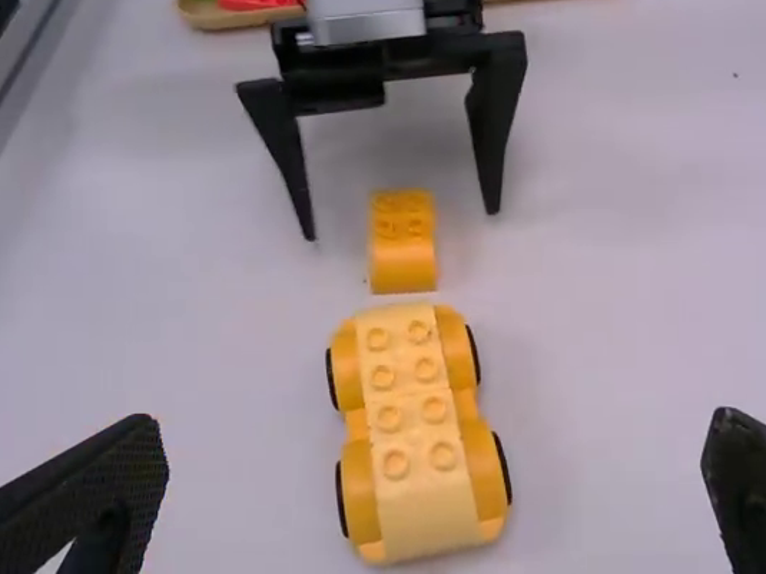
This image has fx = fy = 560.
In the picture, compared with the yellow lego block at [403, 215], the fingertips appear lower.
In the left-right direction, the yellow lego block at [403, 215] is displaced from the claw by 0.014 m to the left.
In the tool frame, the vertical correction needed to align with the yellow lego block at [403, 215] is 0.039 m down.
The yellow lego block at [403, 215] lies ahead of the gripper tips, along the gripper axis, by 0.185 m.
